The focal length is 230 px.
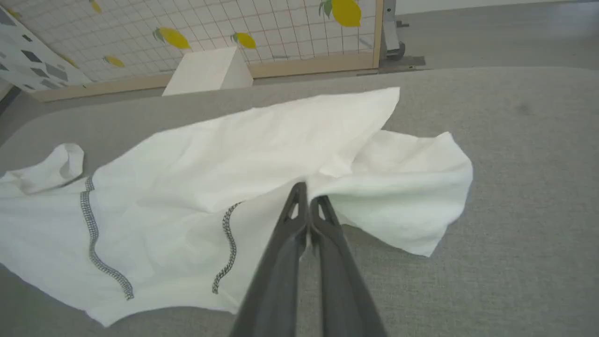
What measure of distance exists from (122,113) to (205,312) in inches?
14.05

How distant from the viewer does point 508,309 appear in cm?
16.2

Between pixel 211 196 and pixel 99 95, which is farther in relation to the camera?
pixel 99 95

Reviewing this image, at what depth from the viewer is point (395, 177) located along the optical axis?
14.7 cm

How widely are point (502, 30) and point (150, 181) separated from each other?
1.096 m

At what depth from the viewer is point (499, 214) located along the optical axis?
0.194 m

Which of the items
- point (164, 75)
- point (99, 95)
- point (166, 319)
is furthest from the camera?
point (99, 95)

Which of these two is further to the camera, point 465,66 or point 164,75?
point 164,75

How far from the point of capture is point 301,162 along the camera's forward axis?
0.675 feet

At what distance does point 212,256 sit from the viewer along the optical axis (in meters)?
0.195

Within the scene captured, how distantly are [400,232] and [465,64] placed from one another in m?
0.807

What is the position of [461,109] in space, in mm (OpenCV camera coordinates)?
(178, -63, 252)

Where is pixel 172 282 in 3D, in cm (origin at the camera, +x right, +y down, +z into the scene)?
(-11.7, 10.6, 20.9)

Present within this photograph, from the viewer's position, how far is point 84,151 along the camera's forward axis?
1.120 ft

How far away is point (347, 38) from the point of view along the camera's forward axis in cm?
71.9

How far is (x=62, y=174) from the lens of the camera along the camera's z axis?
1.009ft

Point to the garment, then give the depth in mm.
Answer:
[234,155], 227 mm

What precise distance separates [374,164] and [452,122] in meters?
0.110
